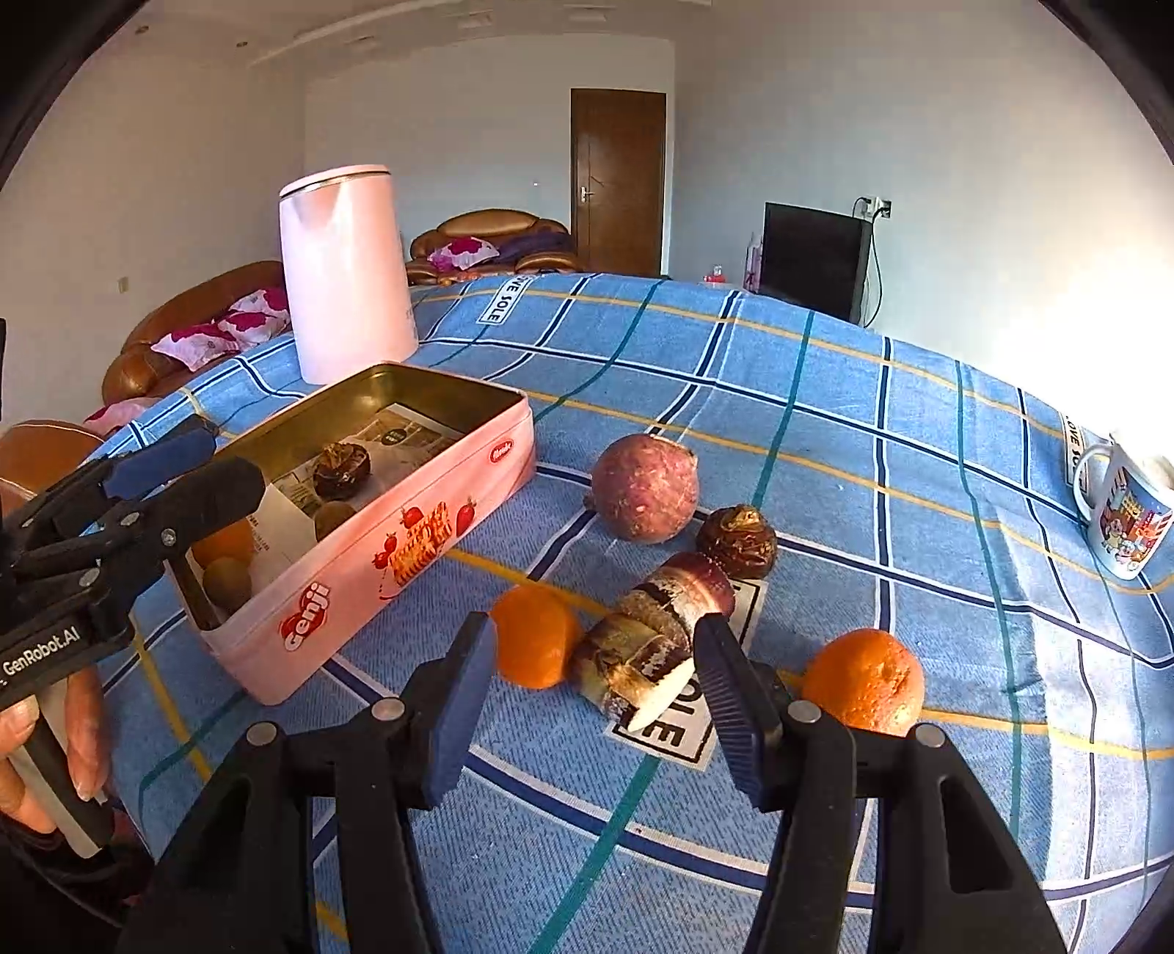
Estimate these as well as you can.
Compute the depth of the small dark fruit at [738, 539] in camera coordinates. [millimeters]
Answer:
It's about 187 millimeters away.
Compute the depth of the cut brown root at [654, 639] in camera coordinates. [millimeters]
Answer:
It's about 136 millimeters away.
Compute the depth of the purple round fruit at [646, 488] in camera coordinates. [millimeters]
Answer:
It's about 187 millimeters away.
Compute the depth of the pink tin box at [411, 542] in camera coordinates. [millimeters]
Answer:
It's about 186 millimeters away.
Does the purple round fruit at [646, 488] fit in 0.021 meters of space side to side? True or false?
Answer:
false
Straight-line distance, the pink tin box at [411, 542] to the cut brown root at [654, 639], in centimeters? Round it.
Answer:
Approximately 11 centimeters.
